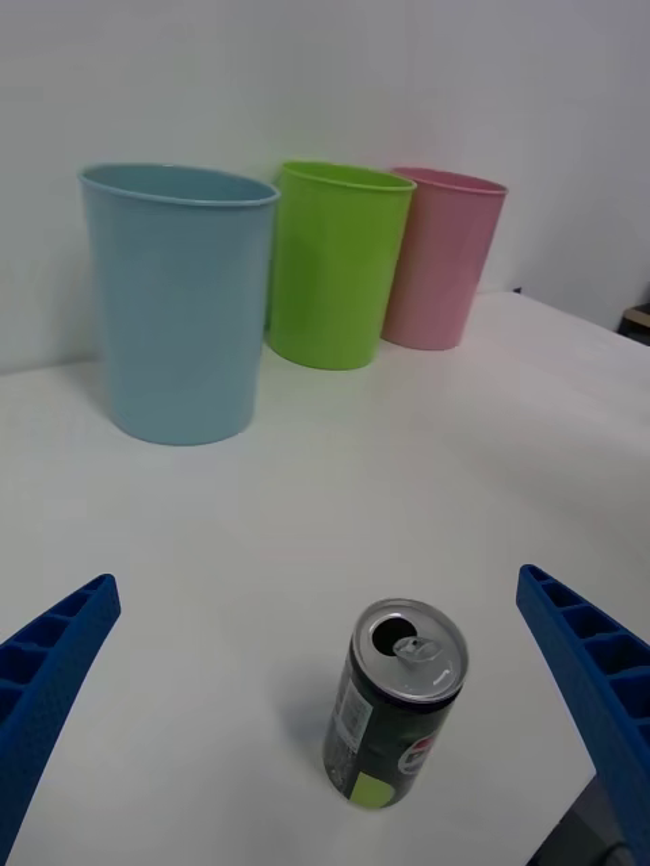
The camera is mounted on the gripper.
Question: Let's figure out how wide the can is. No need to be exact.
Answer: I'd estimate 5 cm.

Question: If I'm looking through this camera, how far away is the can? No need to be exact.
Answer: Close to 22 cm.

